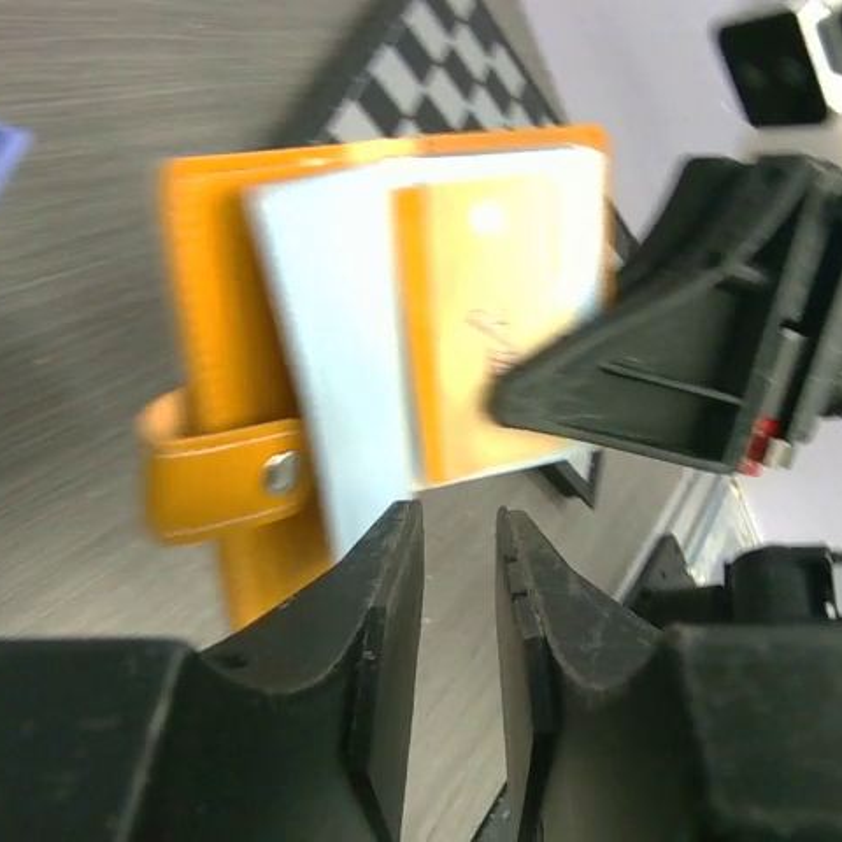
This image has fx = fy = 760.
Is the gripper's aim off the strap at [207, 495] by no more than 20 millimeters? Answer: Nope
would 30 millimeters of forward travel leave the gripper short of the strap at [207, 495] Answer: Nope
